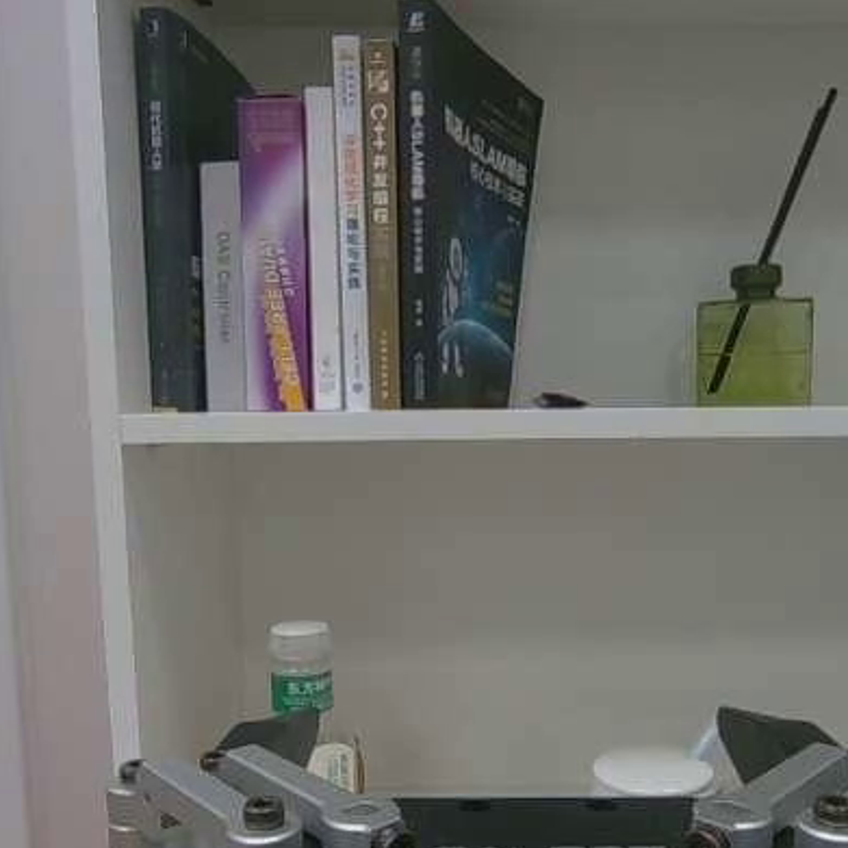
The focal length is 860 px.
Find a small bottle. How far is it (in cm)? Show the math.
Location: (764, 374)
Edge pixels: (697, 335), (812, 335)
Size in pixels = 812 - 697 = 115 px
Physical size ≈ 8.9 cm
Depth = focal length × physical size / size in pixels = 860 × 8.9 / 115 = 66.6 cm
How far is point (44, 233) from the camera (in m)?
0.74
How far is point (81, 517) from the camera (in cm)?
66.9
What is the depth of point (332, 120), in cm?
55.0
